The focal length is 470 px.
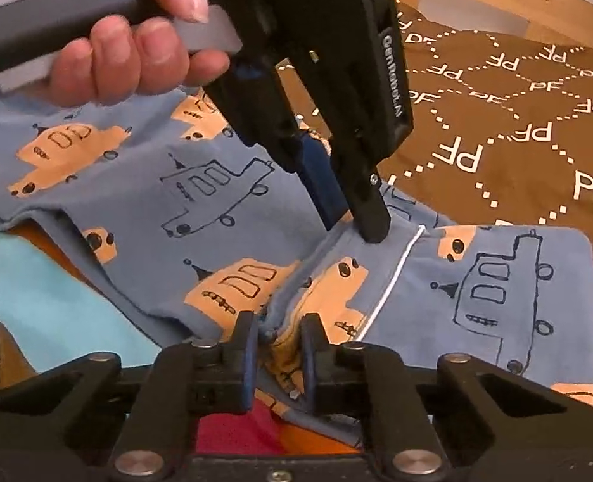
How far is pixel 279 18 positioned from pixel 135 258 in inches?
4.54

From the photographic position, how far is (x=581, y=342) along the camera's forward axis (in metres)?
0.174

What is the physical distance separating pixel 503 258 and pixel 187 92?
0.247 m

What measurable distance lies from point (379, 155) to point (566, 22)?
0.474 m

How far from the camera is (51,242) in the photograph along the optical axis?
19.2cm

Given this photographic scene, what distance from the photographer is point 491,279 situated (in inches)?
8.42

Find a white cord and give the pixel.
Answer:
(391, 282)

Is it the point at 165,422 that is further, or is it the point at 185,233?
the point at 185,233

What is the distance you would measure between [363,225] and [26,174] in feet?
0.616

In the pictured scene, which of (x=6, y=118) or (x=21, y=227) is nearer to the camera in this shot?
(x=21, y=227)

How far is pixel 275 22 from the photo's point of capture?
0.521 feet

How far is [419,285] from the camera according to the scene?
214 millimetres

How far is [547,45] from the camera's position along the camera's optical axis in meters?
0.459

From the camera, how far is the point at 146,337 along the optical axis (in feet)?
0.554

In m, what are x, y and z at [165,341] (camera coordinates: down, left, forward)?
(0.038, 0.048, 0.170)

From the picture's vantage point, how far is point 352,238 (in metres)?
0.222

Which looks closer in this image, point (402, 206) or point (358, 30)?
point (358, 30)

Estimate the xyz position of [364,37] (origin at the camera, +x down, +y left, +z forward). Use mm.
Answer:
(-66, -23, 142)

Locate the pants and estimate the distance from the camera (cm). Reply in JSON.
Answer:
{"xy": [211, 219], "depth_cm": 23.5}
